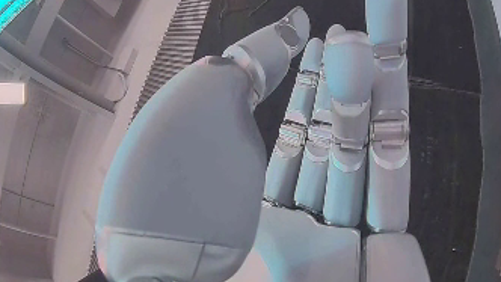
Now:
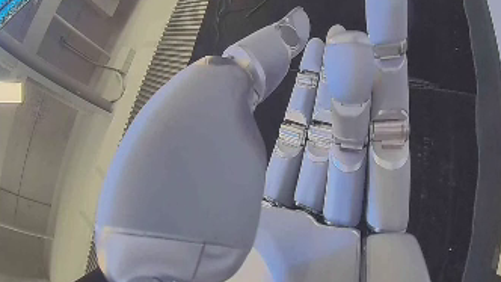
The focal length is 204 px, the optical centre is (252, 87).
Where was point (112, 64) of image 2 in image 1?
[114, 64]
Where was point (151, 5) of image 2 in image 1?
[153, 5]
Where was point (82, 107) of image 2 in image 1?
[84, 108]
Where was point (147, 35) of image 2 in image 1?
[149, 35]
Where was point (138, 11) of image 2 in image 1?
[140, 11]
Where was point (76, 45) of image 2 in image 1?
[78, 46]
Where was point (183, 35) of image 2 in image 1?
[185, 35]
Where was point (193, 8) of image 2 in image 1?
[195, 8]
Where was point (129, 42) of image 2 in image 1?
[131, 43]
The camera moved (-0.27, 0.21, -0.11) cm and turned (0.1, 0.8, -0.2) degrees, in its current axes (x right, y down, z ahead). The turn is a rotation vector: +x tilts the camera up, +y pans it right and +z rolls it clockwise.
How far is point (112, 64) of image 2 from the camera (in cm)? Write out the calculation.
Same point in image 1: (114, 64)
Lens distortion: too large to triangulate
Estimated depth: about 133.7 cm
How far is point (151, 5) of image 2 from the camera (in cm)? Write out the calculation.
Same point in image 1: (153, 5)
Lens distortion: too large to triangulate
Estimated depth: about 143.2 cm
